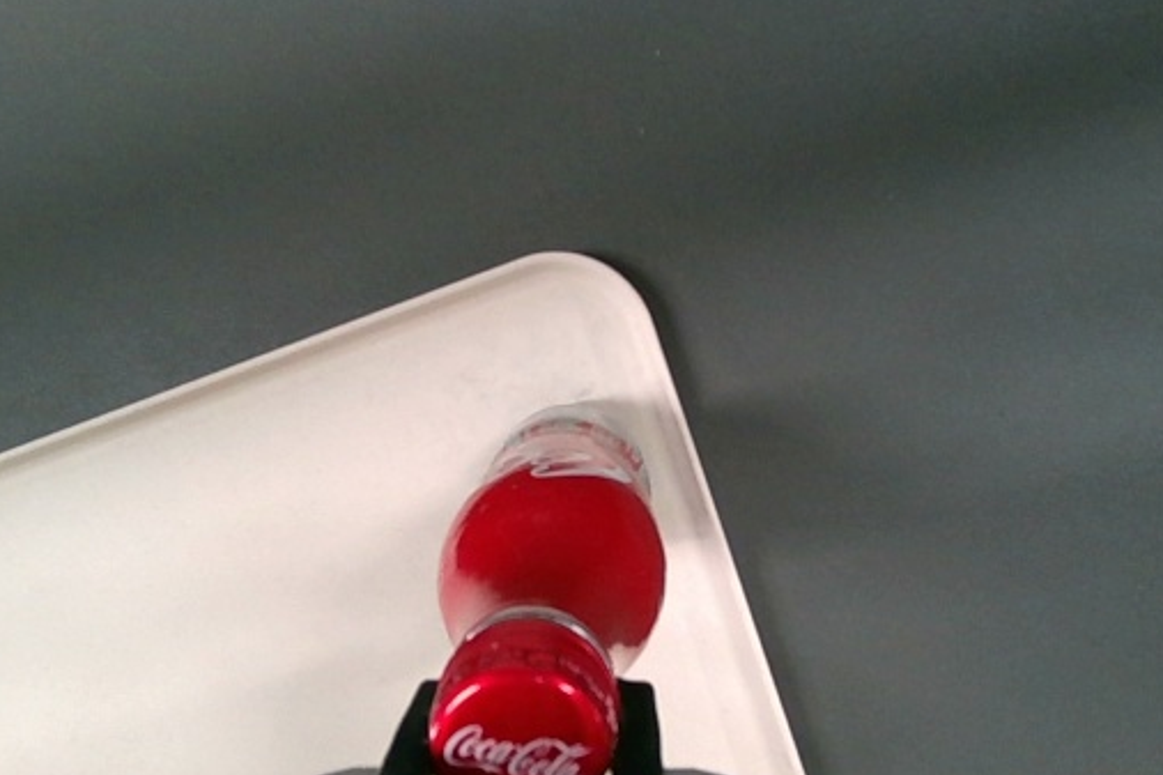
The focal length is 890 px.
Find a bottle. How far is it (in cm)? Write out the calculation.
Position in the image: (555, 553)
Opposite edges: (442, 612), (653, 625)
Span in the image = √((653 − 442)² + (625 − 612)²) = 211 px
True span ≈ 4.4 cm
Depth = focal length × true span / span in the image = 890 × 4.4 / 211 = 18.6 cm
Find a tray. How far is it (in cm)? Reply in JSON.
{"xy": [162, 605], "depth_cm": 33.5}
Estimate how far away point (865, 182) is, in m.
0.293
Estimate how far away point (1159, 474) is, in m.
0.296
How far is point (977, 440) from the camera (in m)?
0.301
